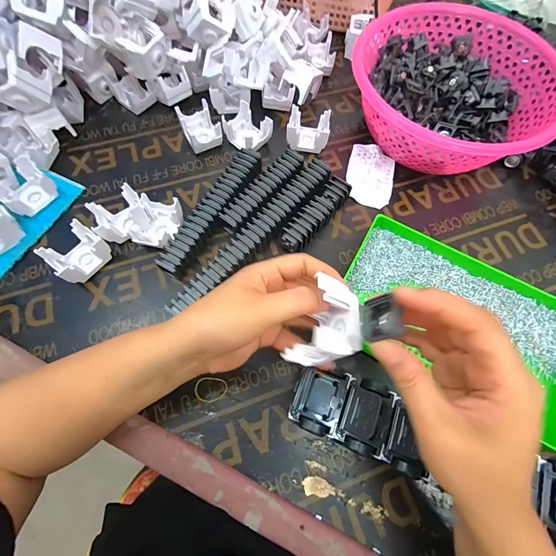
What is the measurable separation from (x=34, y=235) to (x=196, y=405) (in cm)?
28.5

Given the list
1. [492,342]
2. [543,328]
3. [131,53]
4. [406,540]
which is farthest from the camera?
[131,53]

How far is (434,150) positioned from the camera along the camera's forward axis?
13.79 inches

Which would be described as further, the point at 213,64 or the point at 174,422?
the point at 213,64

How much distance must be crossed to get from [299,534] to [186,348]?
198 millimetres

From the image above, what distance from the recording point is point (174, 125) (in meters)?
0.438

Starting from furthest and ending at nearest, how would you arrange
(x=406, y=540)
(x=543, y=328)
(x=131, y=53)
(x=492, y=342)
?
(x=131, y=53), (x=543, y=328), (x=406, y=540), (x=492, y=342)

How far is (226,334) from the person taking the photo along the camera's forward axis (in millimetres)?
207

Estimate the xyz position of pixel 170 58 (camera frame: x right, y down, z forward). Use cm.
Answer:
(-15.1, -30.7, 41.7)

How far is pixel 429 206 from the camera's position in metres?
0.401

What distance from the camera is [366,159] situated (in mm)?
411

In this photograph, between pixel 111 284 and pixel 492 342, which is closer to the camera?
pixel 492 342

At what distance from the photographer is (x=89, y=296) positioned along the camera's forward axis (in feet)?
1.113

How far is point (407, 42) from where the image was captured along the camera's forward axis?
42.0 cm

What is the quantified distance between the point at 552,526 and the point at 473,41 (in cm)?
56.4

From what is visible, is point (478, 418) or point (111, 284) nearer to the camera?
point (478, 418)

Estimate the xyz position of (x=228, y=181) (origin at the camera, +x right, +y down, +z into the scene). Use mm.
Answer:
(-62, -120, 372)

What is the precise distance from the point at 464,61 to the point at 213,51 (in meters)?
0.353

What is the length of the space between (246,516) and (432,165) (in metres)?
0.428

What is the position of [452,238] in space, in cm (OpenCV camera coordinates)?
(22.4, -5.0, 38.2)

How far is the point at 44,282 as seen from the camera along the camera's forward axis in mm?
344

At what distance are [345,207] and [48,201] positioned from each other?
379mm

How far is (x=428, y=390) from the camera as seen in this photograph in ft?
0.543
